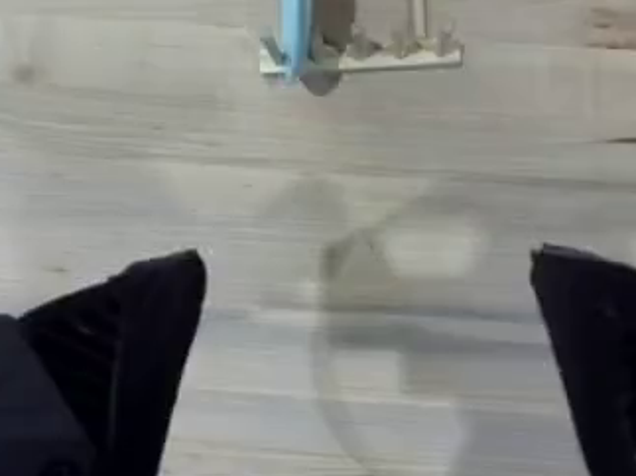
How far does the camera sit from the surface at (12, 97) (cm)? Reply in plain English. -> The depth of the surface at (12, 97) is 48.0 cm.
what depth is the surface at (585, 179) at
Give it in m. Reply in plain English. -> The surface at (585, 179) lies at roughly 0.451 m from the camera.
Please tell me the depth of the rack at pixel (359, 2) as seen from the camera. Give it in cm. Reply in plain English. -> In this image, the depth of the rack at pixel (359, 2) is roughly 46.0 cm.
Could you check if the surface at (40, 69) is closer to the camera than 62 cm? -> yep
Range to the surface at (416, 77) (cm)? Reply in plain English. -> Relative to the camera, the surface at (416, 77) sits at a depth of 45.8 cm.
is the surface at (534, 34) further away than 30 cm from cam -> yep
